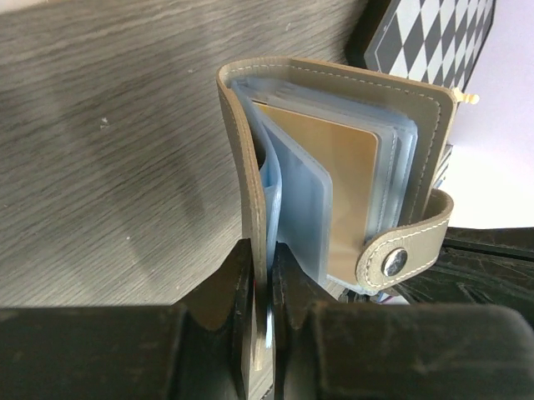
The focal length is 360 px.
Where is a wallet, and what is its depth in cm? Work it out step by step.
Pixel: (338, 128)
Edges: (332, 63), (368, 292)
Size in the image = sqrt((368 - 332)^2 + (292 - 63)^2) = 232 px
True size: about 7.6 cm
Depth = focal length * true size / size in the image = 360 * 7.6 / 232 = 11.8 cm
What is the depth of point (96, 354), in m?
0.03
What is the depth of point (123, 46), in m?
0.13
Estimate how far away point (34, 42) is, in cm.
10.8
